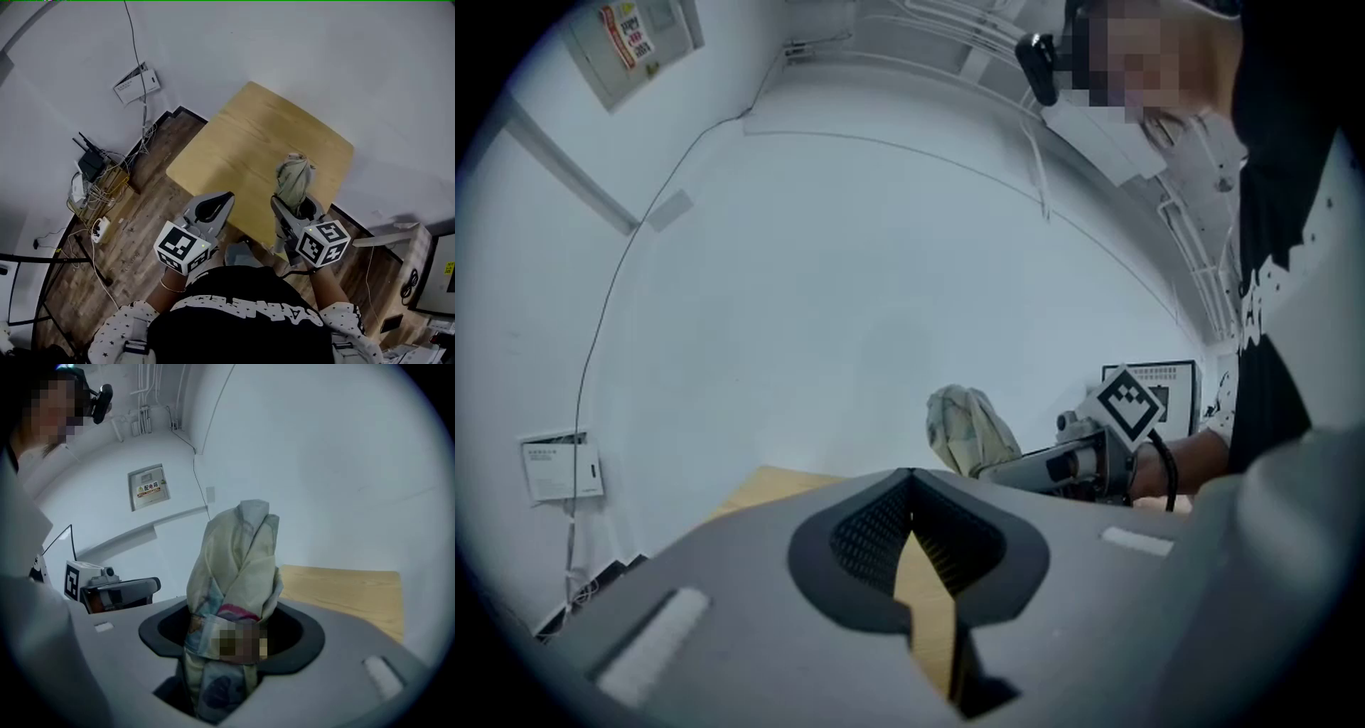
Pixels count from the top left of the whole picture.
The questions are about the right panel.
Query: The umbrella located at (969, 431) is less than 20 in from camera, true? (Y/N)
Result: Y
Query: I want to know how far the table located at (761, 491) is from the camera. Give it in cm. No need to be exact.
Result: 42 cm
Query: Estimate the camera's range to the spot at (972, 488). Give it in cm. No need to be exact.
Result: 8 cm
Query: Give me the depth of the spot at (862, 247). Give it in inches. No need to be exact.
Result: 27 in
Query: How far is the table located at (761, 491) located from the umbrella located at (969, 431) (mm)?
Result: 542 mm
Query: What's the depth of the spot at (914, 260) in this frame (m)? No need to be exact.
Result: 0.72 m
